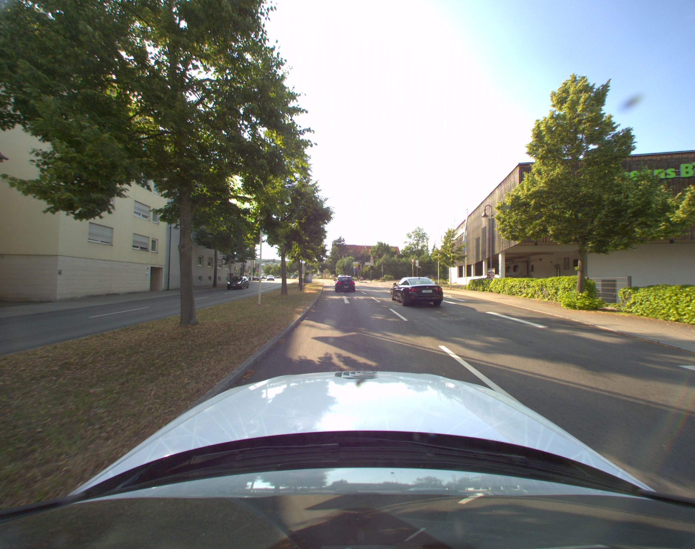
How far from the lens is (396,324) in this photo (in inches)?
311

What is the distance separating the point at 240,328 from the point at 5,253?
18368 mm

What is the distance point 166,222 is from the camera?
8242mm

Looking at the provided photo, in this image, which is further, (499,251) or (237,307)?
(499,251)

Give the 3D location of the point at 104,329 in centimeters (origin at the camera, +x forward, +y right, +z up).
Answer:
(769, -734, -165)

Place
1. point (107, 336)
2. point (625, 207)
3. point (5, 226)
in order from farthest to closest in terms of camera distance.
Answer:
point (5, 226), point (625, 207), point (107, 336)

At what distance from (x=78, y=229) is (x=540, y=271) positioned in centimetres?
3869

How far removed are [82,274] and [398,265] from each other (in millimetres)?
60551

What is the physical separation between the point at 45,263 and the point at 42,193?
17436mm

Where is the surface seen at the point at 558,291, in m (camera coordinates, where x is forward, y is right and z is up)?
(12.83, 10.19, -0.92)

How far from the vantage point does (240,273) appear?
5163 cm

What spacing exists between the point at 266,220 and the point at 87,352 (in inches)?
203

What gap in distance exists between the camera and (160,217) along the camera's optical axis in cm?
795

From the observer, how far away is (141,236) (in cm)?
2163

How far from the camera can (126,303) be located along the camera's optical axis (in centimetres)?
1573

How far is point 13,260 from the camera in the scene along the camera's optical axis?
14651 millimetres

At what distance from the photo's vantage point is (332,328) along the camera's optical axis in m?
7.46

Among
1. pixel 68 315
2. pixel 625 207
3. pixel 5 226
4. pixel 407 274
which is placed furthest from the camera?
pixel 407 274

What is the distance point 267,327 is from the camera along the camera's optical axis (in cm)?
691

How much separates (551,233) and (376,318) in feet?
27.6

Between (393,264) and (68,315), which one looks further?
(393,264)

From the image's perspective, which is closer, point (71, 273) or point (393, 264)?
point (71, 273)

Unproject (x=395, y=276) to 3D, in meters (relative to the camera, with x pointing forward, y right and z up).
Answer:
(69.82, 11.46, -0.89)
